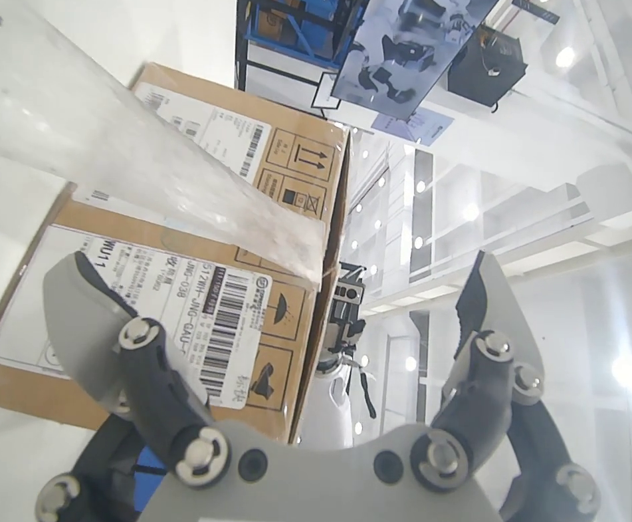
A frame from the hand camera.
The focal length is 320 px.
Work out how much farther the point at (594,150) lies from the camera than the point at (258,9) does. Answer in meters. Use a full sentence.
With the point at (258,9) set to zero depth, the point at (594,150) sits at 0.73 metres.
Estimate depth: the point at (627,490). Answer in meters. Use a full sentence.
The camera is separated from the point at (627,490) by 3.05 metres.
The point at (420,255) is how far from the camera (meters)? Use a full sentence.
The distance between the lens and the point at (420,255) is 5.89 metres.
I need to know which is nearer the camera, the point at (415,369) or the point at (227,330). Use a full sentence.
Between the point at (415,369) and the point at (227,330), the one closer to the camera is the point at (227,330).
